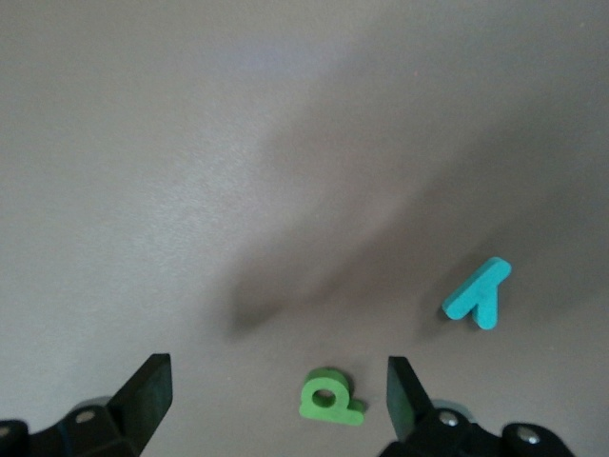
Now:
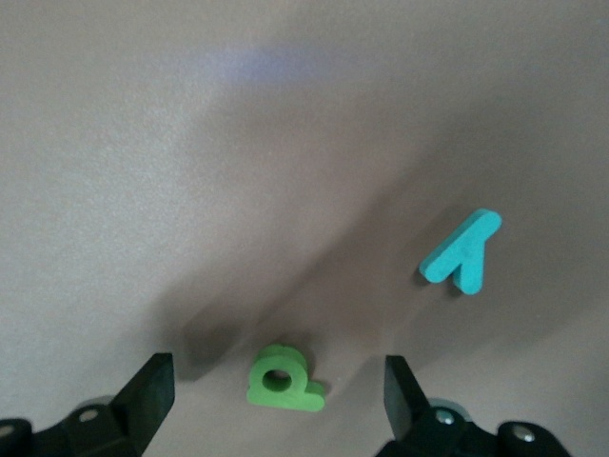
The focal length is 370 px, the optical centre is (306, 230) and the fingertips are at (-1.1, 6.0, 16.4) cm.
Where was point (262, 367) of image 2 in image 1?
[312, 387]
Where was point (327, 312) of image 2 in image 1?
[365, 342]
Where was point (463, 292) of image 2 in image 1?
[481, 328]
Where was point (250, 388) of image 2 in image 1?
[302, 404]
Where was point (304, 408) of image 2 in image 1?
[347, 423]
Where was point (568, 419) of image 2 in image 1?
[583, 441]
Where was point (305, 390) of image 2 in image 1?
[347, 407]
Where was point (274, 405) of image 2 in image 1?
[322, 418]
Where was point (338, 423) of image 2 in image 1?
[375, 436]
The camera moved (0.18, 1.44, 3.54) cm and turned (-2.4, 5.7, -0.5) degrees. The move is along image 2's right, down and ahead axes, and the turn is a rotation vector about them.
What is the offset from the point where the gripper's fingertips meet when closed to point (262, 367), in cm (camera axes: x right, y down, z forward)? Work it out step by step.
Match in image 1: (312, 387)
Lens distortion: small
Without the rotation = (312, 387) rotated by (2.4, -5.7, 0.5) degrees = (274, 369)
Shift in x = 274 - 262 = 12 px
Pixels from centre = 274 - 306 = -32 px
Depth = (focal length * move right - pixels from centre * move ahead) / shift = (370 * 0.18 - (-32) * 3.54) / 12 = (66.6 - (-113.28)) / 12 = 179.88 / 12 = 15.0 cm
Right of the camera = (x - centre x) * depth / focal length = (262 - 306) * 15.0 / 370 = -1.8 cm
Down from the camera = (y - centre y) * depth / focal length = (367 - 230) * 15.0 / 370 = 5.6 cm
From the fingertips = (right, down, depth) - fingertips = (-1.8, 5.6, 15.0) - (-1.1, 6.0, 16.4) = (-0.7, -0.4, -1.4) cm
Would closing now pinch that exact spot? yes
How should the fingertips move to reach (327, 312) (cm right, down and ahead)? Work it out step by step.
Match in image 1: (365, 342)
Lens distortion: small
Without the rotation = (365, 342) rotated by (2.4, -5.7, 0.5) degrees = (326, 325)
Shift in y = 325 - 312 = 13 px
Pixels from centre = 325 - 230 = 95 px
Depth = (focal length * move down - pixels from centre * move ahead) / shift = (370 * 1.44 - 95 * 3.54) / 13 = (532.8 - 336.3) / 13 = 196.5 / 13 = 15.1 cm
Right of the camera = (x - centre x) * depth / focal length = (327 - 306) * 15.1 / 370 = 0.9 cm
Down from the camera = (y - centre y) * depth / focal length = (312 - 230) * 15.1 / 370 = 3.3 cm
From the fingertips = (right, down, depth) - fingertips = (0.9, 3.3, 15.1) - (-1.1, 6.0, 16.4) = (2.0, -2.7, -1.3) cm
Would closing now pinch that exact spot? no
